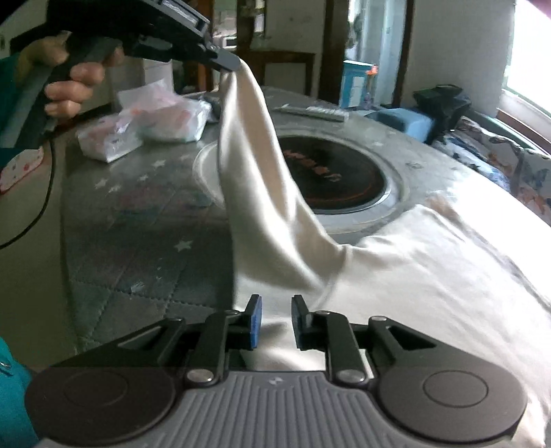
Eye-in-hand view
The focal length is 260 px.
Operator: Find how much deeper the plastic-wrapped packets @ (148, 124) is than the cream shirt @ (431, 276) in this image.
Robot: About 0.199 m
Operator: I'd like the distance from the camera to the table @ (137, 269).
Robot: About 0.206 m
Operator: Camera-to-round black burner @ (341, 176) range?
Robot: About 0.354 m
Operator: The spot at (258, 279) and the spot at (422, 56): which of them is farther from the lens?
Robot: The spot at (422, 56)
Operator: The spot at (390, 125) further away than the spot at (343, 88)?
Robot: No
Operator: Camera-to-spot at (226, 125) range?
Robot: About 0.202 m
